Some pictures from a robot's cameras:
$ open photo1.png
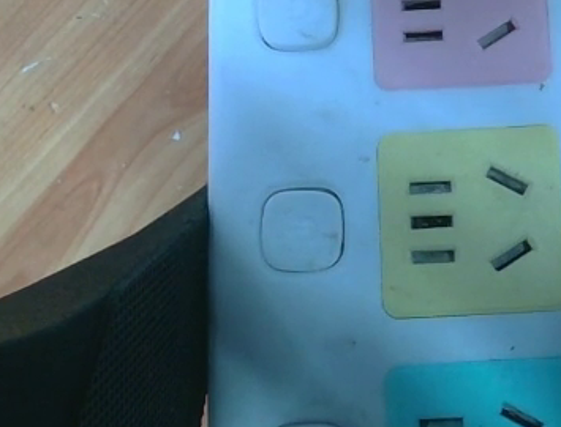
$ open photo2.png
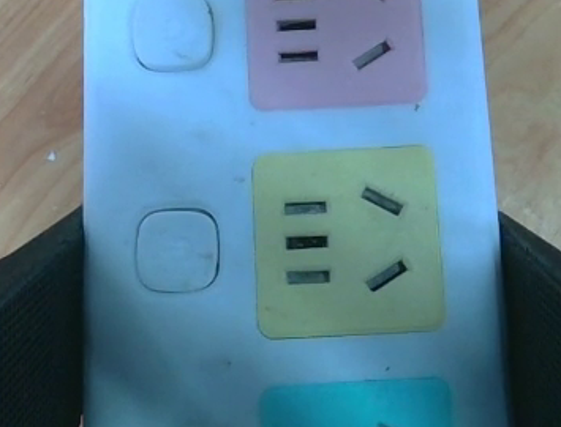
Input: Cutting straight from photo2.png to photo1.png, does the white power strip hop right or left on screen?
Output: right
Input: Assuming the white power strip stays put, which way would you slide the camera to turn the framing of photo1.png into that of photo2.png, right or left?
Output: right
